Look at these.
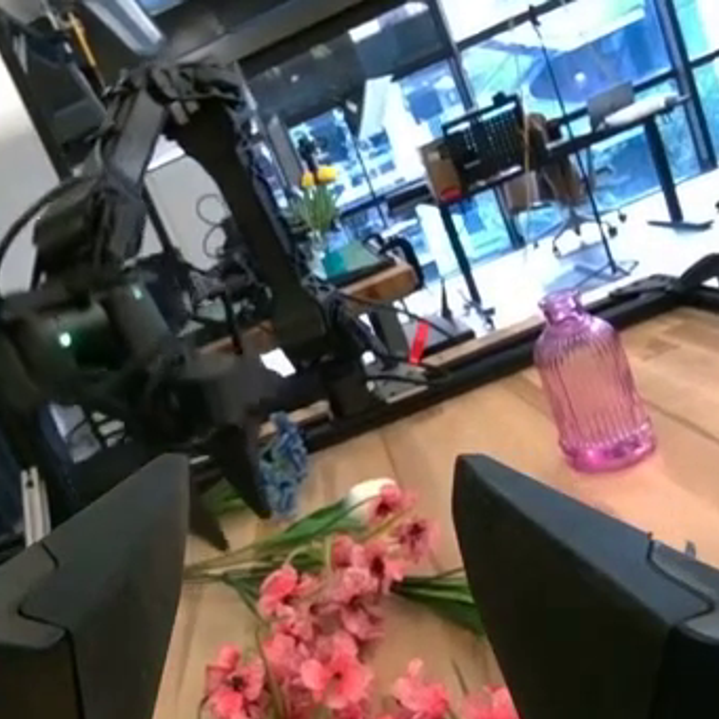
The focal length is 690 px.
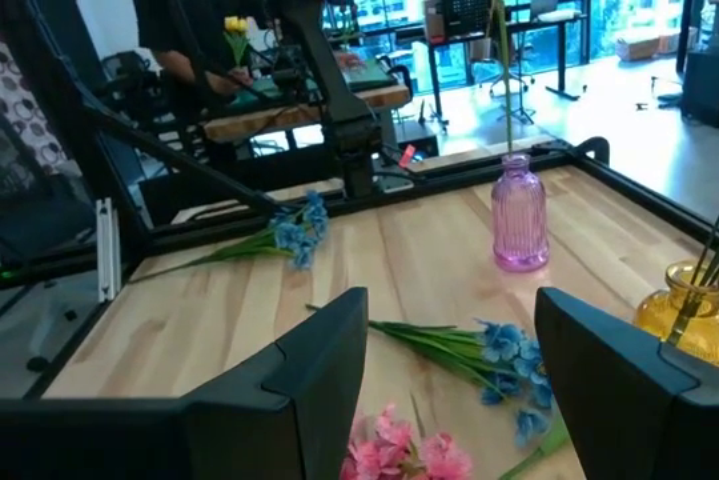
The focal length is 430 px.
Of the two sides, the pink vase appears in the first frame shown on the right.
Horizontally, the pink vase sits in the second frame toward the right.
